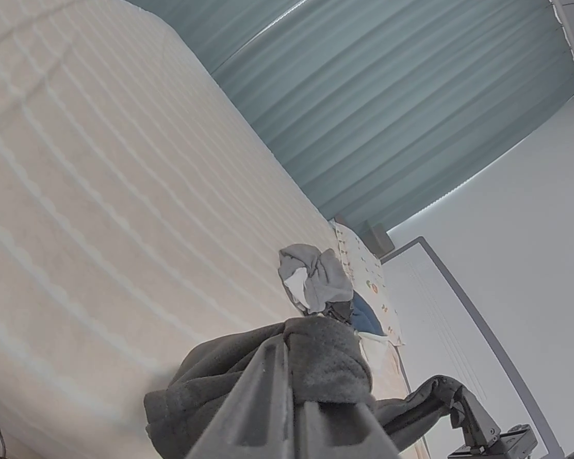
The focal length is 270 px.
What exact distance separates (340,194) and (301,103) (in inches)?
27.52

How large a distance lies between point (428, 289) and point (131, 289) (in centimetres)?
143.7

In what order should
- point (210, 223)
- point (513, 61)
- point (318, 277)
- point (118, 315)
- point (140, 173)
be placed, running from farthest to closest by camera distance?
point (513, 61)
point (318, 277)
point (210, 223)
point (140, 173)
point (118, 315)

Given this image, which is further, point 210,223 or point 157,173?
point 210,223

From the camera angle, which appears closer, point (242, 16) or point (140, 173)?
point (140, 173)

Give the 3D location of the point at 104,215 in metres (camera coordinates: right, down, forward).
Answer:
(-0.264, -0.016, 0.342)

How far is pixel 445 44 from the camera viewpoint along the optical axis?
1.344 meters

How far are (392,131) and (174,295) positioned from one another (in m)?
1.737

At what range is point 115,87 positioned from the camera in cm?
49.6

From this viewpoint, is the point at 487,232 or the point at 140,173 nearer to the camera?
the point at 140,173

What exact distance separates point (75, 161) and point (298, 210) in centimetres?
100.2

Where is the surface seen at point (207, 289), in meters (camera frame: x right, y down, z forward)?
(-0.139, 0.106, 0.456)

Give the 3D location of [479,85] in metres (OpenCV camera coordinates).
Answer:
(1.360, -0.985, 1.447)

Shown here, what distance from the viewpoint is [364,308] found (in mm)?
887

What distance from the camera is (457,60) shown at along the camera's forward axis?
138.6 cm

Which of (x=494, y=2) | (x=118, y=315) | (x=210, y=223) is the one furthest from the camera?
(x=494, y=2)

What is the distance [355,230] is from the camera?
6.730 feet

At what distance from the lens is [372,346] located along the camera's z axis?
0.831m

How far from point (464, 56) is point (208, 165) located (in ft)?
6.062

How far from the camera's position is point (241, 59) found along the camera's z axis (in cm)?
148.7

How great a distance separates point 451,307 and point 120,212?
4.569 ft

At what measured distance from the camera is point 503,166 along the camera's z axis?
1582mm

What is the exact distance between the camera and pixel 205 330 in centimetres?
40.0
